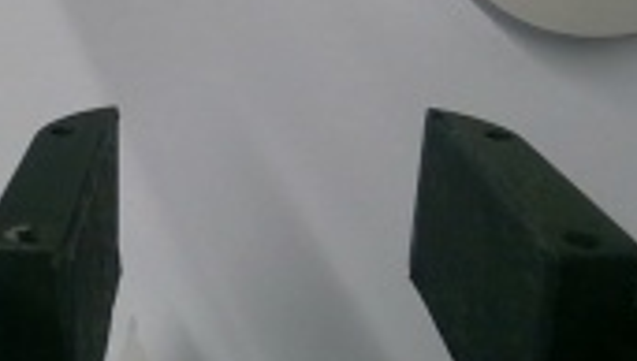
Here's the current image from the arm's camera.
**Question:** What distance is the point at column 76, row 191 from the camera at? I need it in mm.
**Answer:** 81 mm

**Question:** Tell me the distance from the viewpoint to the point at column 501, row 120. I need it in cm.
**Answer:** 18.9 cm

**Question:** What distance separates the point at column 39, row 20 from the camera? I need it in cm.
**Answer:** 21.8 cm

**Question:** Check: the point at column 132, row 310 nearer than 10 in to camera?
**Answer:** yes

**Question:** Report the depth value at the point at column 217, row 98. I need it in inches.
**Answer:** 7.8 in

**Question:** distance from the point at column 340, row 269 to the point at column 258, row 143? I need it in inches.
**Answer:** 1.4 in

